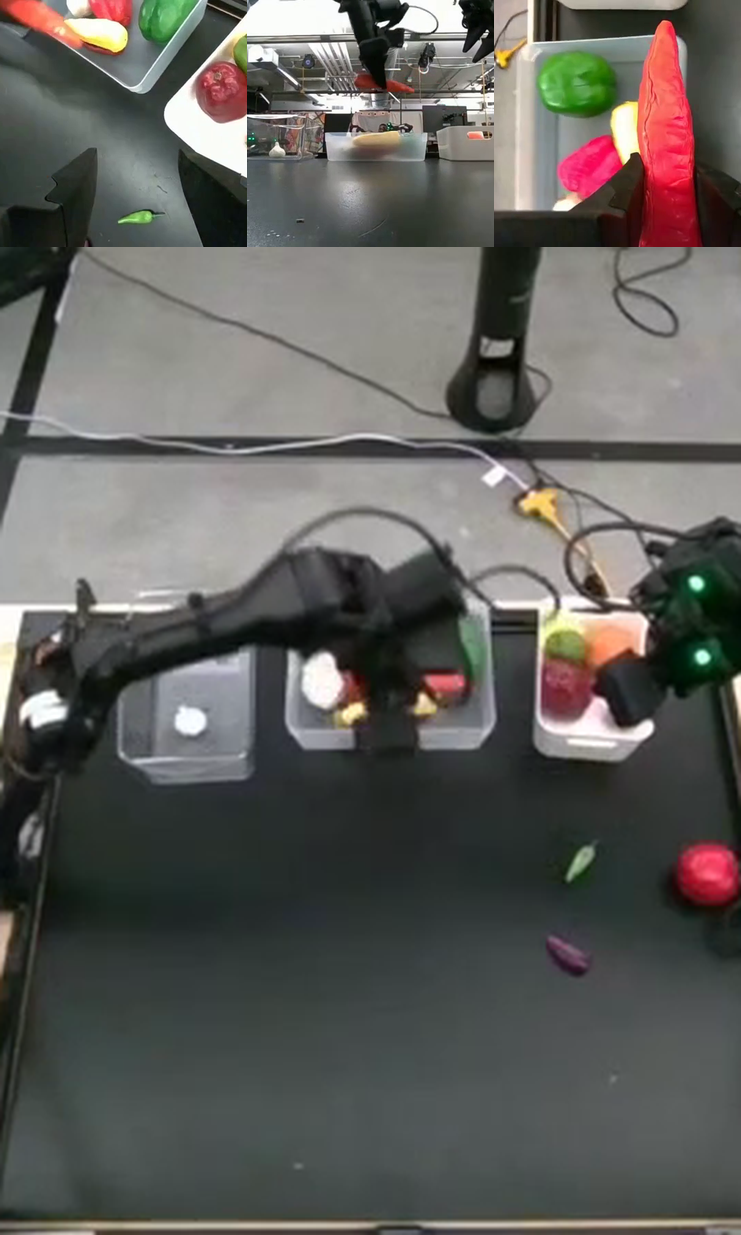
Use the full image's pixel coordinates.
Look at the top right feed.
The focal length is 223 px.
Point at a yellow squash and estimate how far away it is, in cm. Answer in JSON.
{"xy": [624, 127], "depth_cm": 21.8}
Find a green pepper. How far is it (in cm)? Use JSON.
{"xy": [577, 84], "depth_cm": 23.2}
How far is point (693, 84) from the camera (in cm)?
27.5
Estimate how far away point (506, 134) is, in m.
1.352
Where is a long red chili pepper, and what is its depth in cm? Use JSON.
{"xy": [665, 130], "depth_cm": 8.9}
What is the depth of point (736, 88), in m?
0.265
